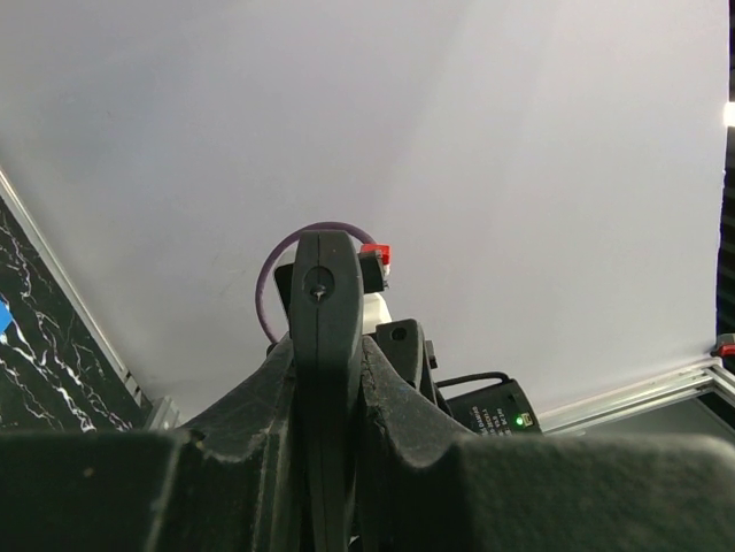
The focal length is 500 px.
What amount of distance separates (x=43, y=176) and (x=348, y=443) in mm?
754

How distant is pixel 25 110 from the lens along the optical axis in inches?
25.15

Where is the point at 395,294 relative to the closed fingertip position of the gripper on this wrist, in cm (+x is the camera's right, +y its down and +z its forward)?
(5.5, 1.1, 63.7)

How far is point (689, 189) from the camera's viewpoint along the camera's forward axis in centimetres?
75.8

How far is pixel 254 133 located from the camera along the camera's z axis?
673 millimetres

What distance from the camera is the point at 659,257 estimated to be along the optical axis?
805mm

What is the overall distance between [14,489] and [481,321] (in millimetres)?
823

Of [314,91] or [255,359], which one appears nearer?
[314,91]

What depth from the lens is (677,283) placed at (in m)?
0.831

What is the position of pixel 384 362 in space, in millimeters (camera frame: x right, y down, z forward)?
(4, 20, 115)

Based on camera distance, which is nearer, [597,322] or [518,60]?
[518,60]

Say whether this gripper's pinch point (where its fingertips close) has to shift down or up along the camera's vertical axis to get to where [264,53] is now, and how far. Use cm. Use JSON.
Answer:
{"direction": "up", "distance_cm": 30.7}

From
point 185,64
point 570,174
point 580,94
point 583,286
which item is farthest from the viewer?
point 583,286

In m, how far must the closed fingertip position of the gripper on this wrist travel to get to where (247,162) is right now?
0.588

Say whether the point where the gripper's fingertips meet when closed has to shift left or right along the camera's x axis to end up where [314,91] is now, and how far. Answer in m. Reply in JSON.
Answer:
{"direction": "left", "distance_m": 0.060}

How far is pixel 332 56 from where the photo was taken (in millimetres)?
643

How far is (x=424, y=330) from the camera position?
2.697 feet

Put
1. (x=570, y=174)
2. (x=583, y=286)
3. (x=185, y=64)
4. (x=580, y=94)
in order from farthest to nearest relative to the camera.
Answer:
(x=583, y=286) → (x=570, y=174) → (x=580, y=94) → (x=185, y=64)

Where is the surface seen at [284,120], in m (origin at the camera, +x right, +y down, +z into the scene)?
(-0.113, -0.210, 0.669)

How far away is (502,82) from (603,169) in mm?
201

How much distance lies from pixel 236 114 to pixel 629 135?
0.546 metres

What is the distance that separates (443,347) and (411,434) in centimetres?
78.2

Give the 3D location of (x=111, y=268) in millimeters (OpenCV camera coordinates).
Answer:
(-390, -11, 733)

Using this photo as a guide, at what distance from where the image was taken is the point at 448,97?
2.200ft

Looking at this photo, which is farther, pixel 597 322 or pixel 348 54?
pixel 597 322

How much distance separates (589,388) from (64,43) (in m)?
0.980

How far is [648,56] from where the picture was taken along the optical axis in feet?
2.206
